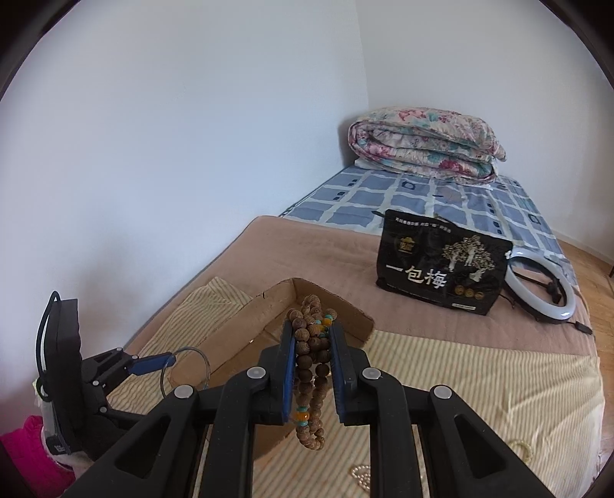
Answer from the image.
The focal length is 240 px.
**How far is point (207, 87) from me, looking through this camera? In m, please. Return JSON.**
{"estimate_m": 0.383}

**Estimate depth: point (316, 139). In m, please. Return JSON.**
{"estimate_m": 0.840}

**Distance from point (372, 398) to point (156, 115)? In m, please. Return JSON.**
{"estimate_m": 0.526}

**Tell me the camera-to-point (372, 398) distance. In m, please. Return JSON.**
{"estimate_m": 0.067}

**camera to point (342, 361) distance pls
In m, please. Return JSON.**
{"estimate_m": 0.081}

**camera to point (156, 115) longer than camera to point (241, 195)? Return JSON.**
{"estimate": false}

